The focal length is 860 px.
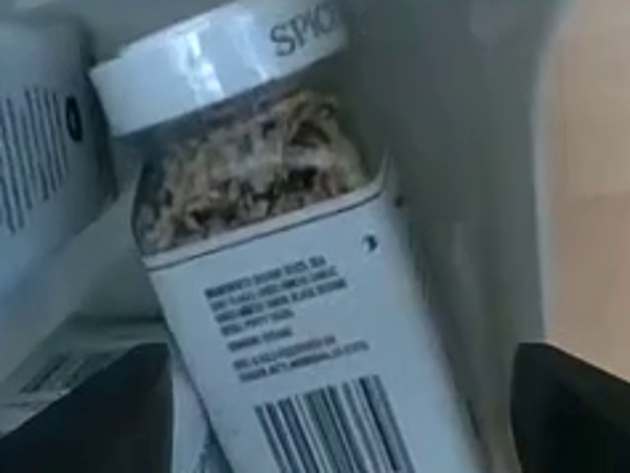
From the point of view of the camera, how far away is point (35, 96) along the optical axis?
0.147 meters

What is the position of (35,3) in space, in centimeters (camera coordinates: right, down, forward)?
(-5.8, -4.9, 17.7)

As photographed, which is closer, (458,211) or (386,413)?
(386,413)

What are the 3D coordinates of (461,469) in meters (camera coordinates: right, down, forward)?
(0.024, 0.038, 0.142)

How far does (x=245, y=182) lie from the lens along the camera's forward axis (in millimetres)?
135

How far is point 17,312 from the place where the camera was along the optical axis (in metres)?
0.192

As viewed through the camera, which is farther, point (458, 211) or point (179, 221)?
point (458, 211)

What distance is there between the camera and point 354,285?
5.33 inches

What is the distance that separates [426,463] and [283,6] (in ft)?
0.250

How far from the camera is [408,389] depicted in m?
0.139

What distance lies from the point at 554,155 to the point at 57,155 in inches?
3.77

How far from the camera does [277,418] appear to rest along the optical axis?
0.143 meters

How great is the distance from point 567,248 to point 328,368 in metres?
0.065

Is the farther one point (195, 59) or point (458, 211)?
point (458, 211)

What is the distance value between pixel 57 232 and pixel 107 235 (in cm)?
3.7

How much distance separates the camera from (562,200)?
6.94 inches

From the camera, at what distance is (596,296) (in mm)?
180

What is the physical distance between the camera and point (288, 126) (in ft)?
0.442

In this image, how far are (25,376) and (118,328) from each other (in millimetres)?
25

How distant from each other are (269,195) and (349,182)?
12mm

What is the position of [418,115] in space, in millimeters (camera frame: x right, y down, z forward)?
(20, -24, 174)
